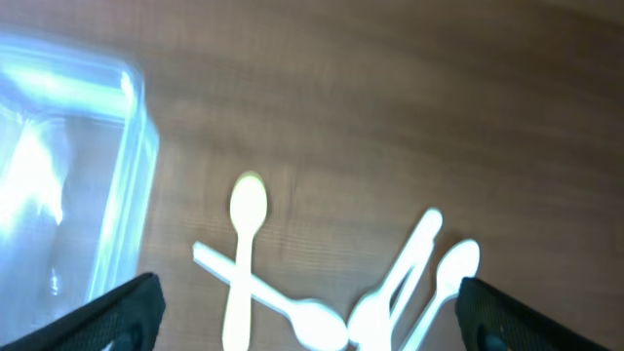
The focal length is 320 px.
1. A lid slides in horizontally and hides the white spoon at pixel (317, 322) only after hiding the long white handle at pixel (209, 258). From which side of the image does it enter: right or left?
A) right B) left
B)
2. When the white spoon at pixel (317, 322) and the long white handle at pixel (209, 258) are slid together sideways, which edge of the white spoon at pixel (317, 322) makes contact, right or left?
A) right B) left
B)
